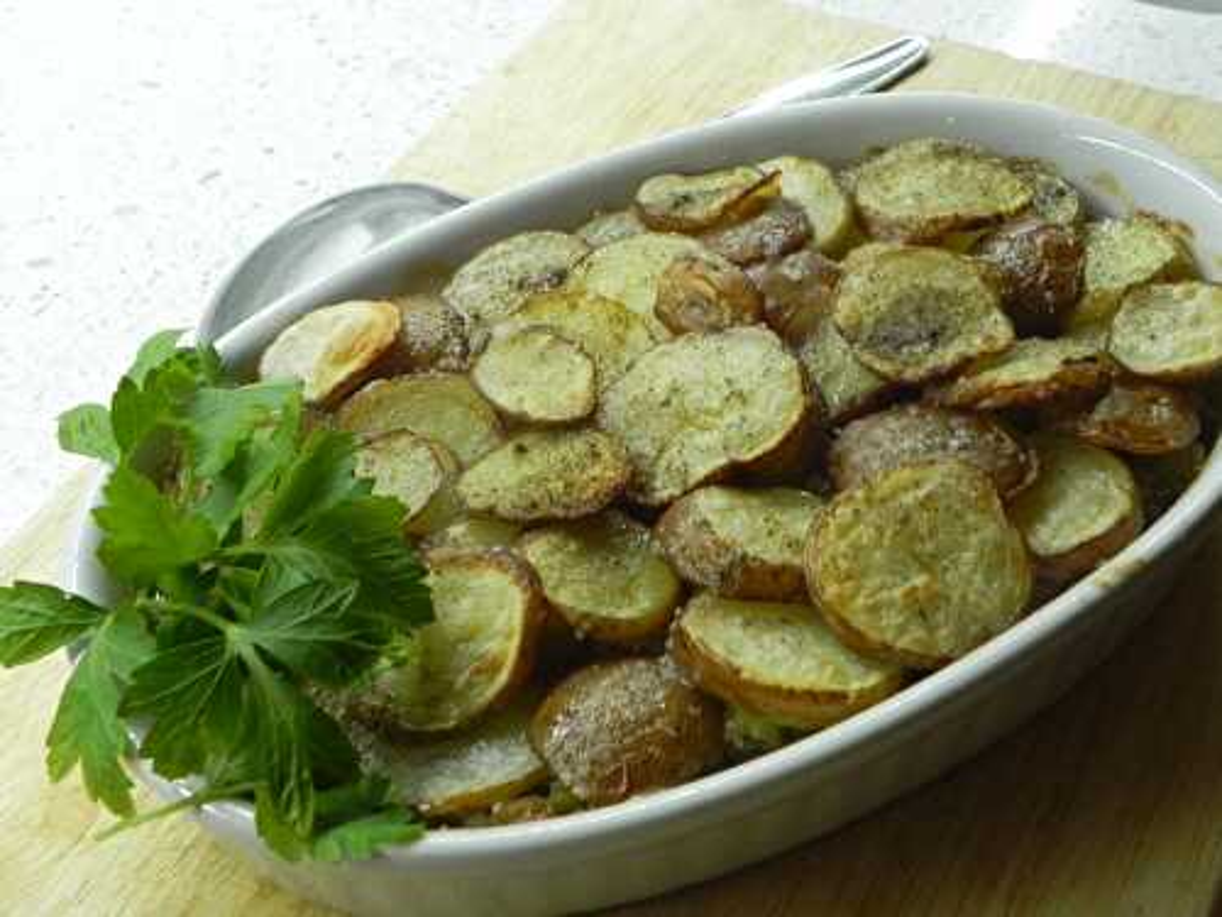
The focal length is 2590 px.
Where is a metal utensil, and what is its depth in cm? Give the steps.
Position in the image: (416, 206)
Edge pixels: (196, 331), (922, 45)
Apparent size = sqrt((922 - 196)^2 + (331 - 45)^2) = 780 px
True size: about 23.8 cm
Distance from the camera = focal length * true size / apparent size = 2590 * 23.8 / 780 = 79.0 cm
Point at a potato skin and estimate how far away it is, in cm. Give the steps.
Position in the image: (626, 729)
Edge pixels: (531, 737), (719, 725)
Apparent size = sqrt((719 - 531)^2 + (737 - 725)^2) = 188 px
True size: about 4.2 cm
Distance from the camera = focal length * true size / apparent size = 2590 * 4.2 / 188 = 57.9 cm
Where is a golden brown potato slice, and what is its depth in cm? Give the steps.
Position in the image: (778, 661)
Edge pixels: (675, 629), (893, 693)
Apparent size = sqrt((893 - 675)^2 + (693 - 629)^2) = 227 px
True size: about 5.1 cm
Distance from the camera = focal length * true size / apparent size = 2590 * 5.1 / 227 = 58.2 cm
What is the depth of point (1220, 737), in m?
0.625
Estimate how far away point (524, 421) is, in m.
0.644
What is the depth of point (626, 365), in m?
0.667
